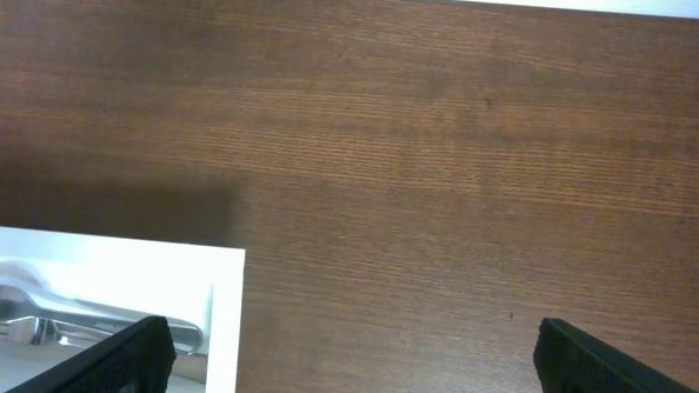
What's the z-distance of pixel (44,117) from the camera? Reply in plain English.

I'd say 12.2 inches.

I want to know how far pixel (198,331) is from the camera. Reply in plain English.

The camera is 11.1 inches from pixel (198,331).

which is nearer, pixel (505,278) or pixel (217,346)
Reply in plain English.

The closer one is pixel (217,346).

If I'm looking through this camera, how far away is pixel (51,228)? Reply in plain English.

That's 11.8 inches.

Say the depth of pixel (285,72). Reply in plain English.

It's roughly 11.8 inches from the lens.

